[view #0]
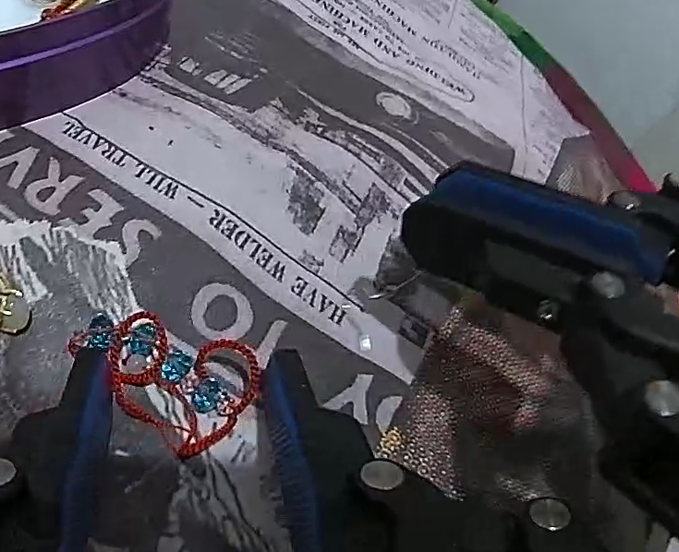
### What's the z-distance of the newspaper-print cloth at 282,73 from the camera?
about 18.5 cm

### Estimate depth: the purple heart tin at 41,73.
about 13.1 cm

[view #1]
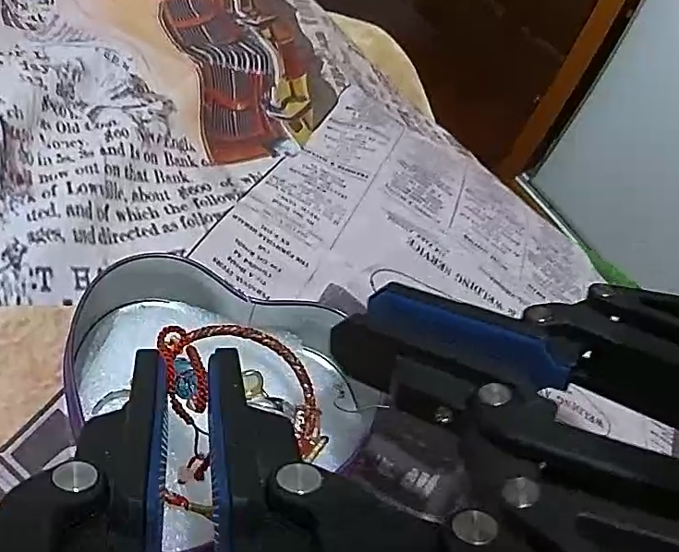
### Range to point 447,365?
about 13.0 cm

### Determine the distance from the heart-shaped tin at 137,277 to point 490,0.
about 197.3 cm

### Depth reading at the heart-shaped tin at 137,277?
about 17.6 cm

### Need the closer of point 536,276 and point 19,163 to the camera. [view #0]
point 536,276

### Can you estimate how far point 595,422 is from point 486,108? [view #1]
about 167.3 cm

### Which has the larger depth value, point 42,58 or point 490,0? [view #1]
point 490,0

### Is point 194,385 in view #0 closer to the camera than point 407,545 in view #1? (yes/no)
no

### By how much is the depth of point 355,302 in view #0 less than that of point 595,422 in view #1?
8.1 cm

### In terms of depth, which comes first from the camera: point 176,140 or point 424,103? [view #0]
point 176,140

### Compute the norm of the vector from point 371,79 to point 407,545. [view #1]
about 37.9 cm

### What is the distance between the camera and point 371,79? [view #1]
about 40.5 cm

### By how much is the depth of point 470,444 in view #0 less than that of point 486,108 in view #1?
161.3 cm

